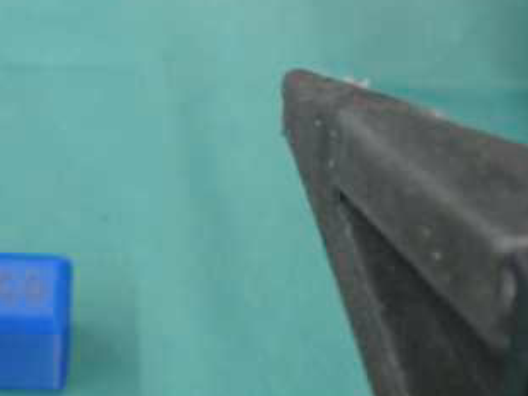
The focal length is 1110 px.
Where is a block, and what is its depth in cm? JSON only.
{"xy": [16, 320], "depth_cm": 40.8}
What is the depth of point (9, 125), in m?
0.549
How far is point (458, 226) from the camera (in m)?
0.103
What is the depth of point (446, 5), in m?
0.666
